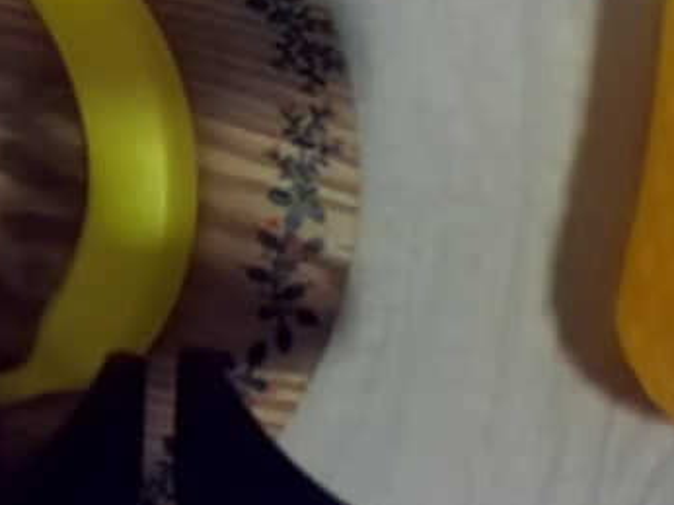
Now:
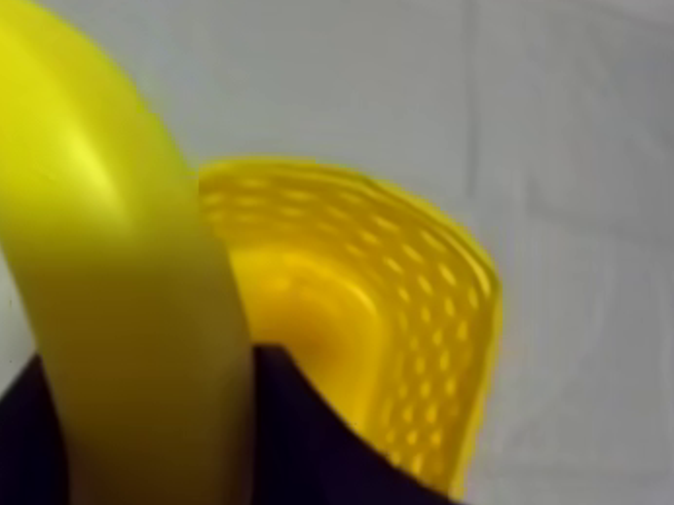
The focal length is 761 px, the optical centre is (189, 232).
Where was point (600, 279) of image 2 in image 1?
out of view
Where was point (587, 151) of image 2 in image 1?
out of view
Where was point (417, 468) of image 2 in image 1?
out of view
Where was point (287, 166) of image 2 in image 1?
out of view
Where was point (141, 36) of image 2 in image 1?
out of view
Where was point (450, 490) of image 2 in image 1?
out of view
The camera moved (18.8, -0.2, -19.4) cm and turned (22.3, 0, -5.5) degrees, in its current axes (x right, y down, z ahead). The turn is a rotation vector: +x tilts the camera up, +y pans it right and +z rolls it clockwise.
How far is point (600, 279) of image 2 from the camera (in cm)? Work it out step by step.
Match in image 1: out of view, so can't triangulate
Estimated depth: about 46.6 cm
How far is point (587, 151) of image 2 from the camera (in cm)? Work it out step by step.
Match in image 1: out of view, so can't triangulate
Estimated depth: about 49.5 cm
